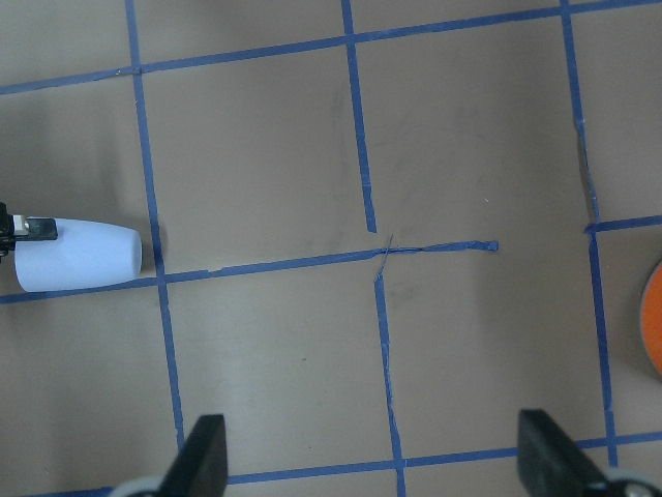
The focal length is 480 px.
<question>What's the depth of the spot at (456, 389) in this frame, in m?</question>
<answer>0.535 m</answer>
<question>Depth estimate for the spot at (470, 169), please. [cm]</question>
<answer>53.3 cm</answer>
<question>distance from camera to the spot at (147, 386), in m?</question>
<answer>0.550 m</answer>
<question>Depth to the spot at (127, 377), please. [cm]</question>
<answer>55.1 cm</answer>
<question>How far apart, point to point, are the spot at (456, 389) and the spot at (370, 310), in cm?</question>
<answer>13.0 cm</answer>
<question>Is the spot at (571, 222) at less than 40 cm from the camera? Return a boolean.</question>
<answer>false</answer>
